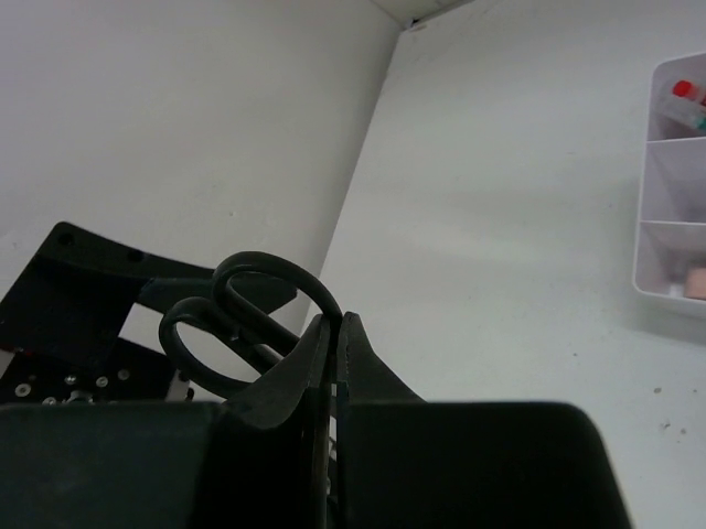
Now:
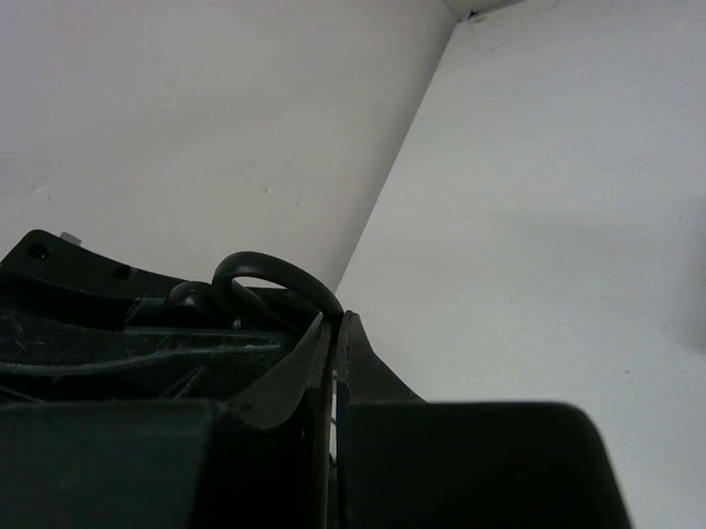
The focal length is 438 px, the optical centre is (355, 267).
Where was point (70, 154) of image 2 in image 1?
[31, 200]
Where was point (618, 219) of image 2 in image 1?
[557, 212]
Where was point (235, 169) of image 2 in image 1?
[198, 196]
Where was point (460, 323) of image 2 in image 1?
[425, 323]
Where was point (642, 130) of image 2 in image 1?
[571, 125]
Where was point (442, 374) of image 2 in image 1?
[413, 374]
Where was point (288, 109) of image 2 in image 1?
[244, 132]
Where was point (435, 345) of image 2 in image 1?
[404, 347]
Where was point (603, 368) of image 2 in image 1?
[555, 354]
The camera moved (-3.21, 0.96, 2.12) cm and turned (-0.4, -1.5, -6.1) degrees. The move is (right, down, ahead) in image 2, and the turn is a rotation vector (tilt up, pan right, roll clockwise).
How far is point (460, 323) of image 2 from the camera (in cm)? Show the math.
In image 1: (425, 323)
Lens distortion: small
Corrected for the turn = (425, 323) rotated by (0.4, 1.5, 6.1) degrees = (430, 328)
Parallax in x = 430 - 460 = -30 px
Pixels from centre = 430 - 355 = 75 px
Depth = (focal length * move right - pixels from centre * move ahead) / parallax = (438 * (-3.21) - 75 * 2.12) / (-30) = (-1405.98 - 159) / (-30) = -1564.98 / (-30) = 52.2 cm
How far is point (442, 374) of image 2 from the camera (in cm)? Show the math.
In image 1: (413, 374)
Lens distortion: small
Corrected for the turn = (413, 374) rotated by (0.4, 1.5, 6.1) degrees = (413, 377)
Parallax in x = 413 - 442 = -29 px
Pixels from centre = 413 - 355 = 58 px
Depth = (focal length * move right - pixels from centre * move ahead) / parallax = (438 * (-3.21) - 58 * 2.12) / (-29) = (-1405.98 - 122.96) / (-29) = -1528.94 / (-29) = 52.7 cm
